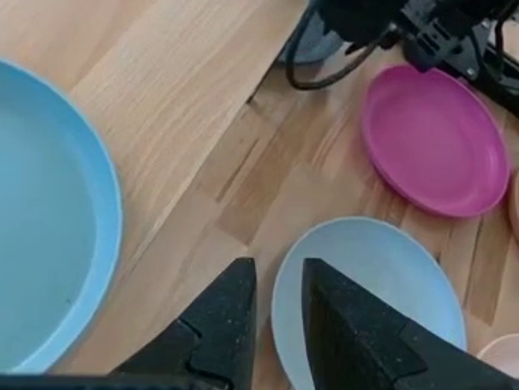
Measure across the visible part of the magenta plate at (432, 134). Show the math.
Physical size: about 19.6 cm
Edges: (373, 81), (495, 203)
Size in the image = sqrt((495 - 373)^2 + (203 - 81)^2) = 173 px
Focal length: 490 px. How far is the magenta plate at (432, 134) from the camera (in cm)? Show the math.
Distance from the camera = focal length * physical size / size in the image = 490 * 19.6 / 173 = 55.5 cm
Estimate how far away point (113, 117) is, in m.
0.29
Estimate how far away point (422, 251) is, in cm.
48.2
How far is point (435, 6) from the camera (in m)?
0.59
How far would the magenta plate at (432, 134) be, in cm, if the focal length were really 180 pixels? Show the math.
Distance from the camera = focal length * physical size / size in the image = 180 * 19.6 / 173 = 20.4 cm
